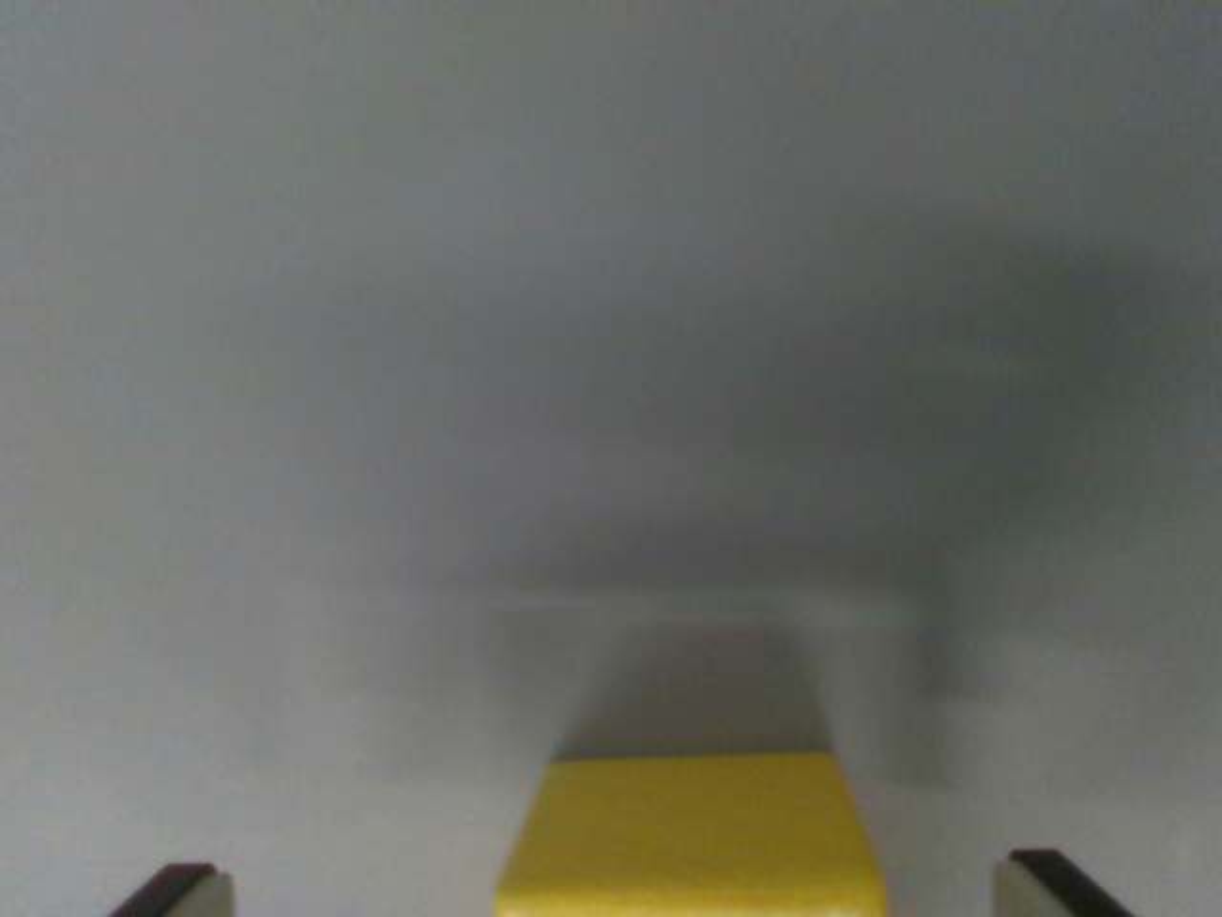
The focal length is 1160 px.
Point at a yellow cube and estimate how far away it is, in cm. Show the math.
Position in the image: (739, 835)
Opposite edges: (522, 834), (863, 834)
Size in the image = 863 - 522 = 341 px
Actual size ≈ 4.2 cm
Depth = focal length * actual size / size in the image = 1160 * 4.2 / 341 = 14.3 cm
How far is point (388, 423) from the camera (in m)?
0.170
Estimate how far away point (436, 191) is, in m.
0.167
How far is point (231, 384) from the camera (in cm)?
17.1
